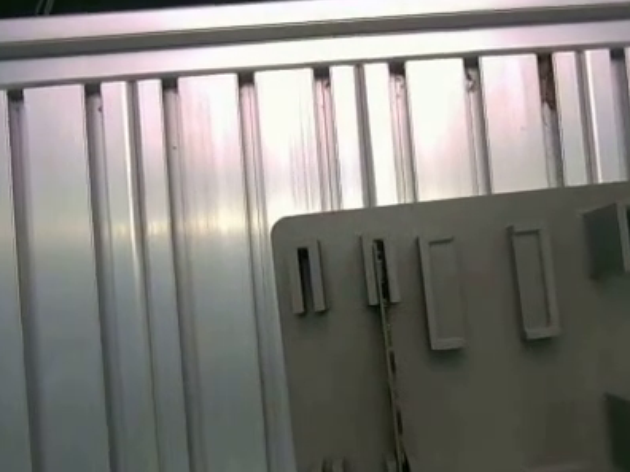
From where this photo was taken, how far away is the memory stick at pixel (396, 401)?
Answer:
approx. 12.1 in
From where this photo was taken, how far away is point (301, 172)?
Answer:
approx. 13.2 in
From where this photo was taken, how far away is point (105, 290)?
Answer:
approx. 13.1 in
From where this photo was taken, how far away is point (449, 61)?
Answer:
approx. 13.2 in
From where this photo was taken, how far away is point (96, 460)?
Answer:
approx. 12.6 in
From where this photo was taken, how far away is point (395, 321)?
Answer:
approx. 12.3 in
